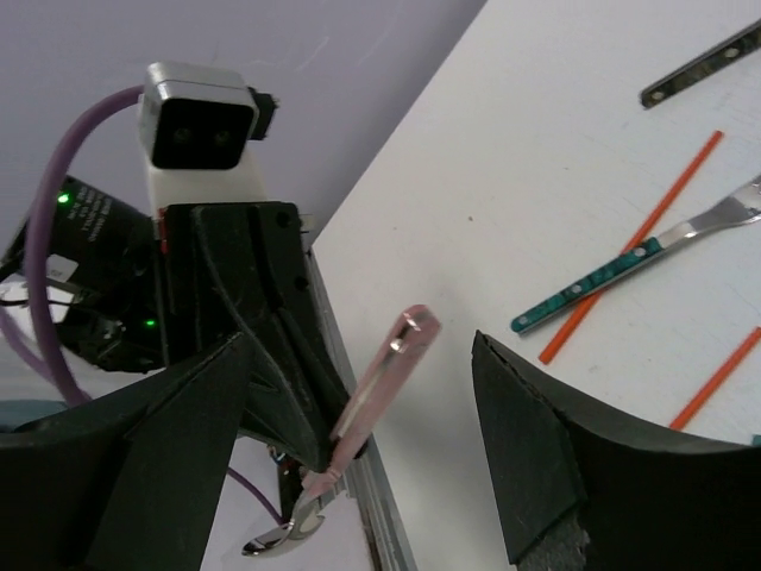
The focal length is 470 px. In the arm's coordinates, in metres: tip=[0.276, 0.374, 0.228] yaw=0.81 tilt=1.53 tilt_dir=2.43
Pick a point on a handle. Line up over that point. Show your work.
Handle: at (640, 255)
Spot straight below the gripper: (375, 350)
Offset right in the picture ≈ 0.044 m
Offset up in the picture ≈ 0.119 m
Picture right, in the arm's axes = (cos(yaw), sin(yaw)) = (cos(0.81), sin(0.81)) = (0.689, 0.724)
Picture up, in the arm's axes = (-sin(yaw), cos(yaw)) = (-0.724, 0.689)
Move = offset right × picture right + offset up × picture up = 0.044 × (0.689, 0.724) + 0.119 × (-0.724, 0.689) = (-0.056, 0.114) m
New position = tip + move = (0.276, 0.374) + (-0.056, 0.114) = (0.220, 0.488) m
Length of the move = √((-0.056)² + 0.114²) = 0.127 m
Lined up before the move (within 0.02 m)? 0.127 ≥ 0.02, so no
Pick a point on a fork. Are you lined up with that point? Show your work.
Fork: at (739, 208)
Spot straight below the gripper: (375, 350)
Offset right in the picture ≈ 0.099 m
Offset up in the picture ≈ 0.126 m
Picture right, in the arm's axes = (cos(yaw), sin(yaw)) = (cos(0.81), sin(0.81)) = (0.689, 0.724)
Picture up, in the arm's axes = (-sin(yaw), cos(yaw)) = (-0.724, 0.689)
Move = offset right × picture right + offset up × picture up = 0.099 × (0.689, 0.724) + 0.126 × (-0.724, 0.689) = (-0.023, 0.158) m
New position = tip + move = (0.276, 0.374) + (-0.023, 0.158) = (0.253, 0.532) m
Length of the move = √((-0.023)² + 0.158²) = 0.160 m
Lined up (within 0.02 m)? 0.160 ≥ 0.02, so no
